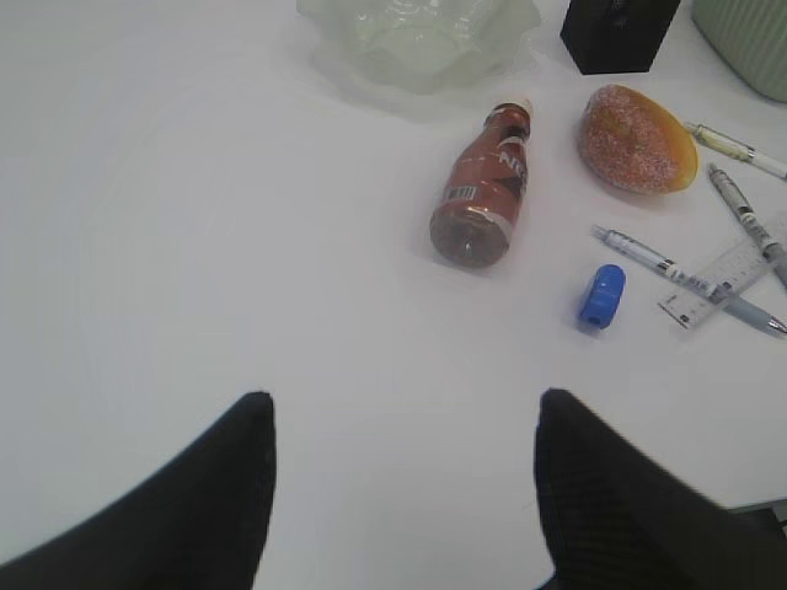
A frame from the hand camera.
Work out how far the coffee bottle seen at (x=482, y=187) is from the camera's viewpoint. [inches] 16.1 in
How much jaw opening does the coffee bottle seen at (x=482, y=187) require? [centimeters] 5.5 cm
